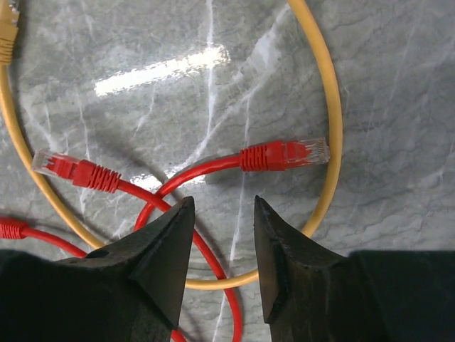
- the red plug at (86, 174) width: 0.5 inches
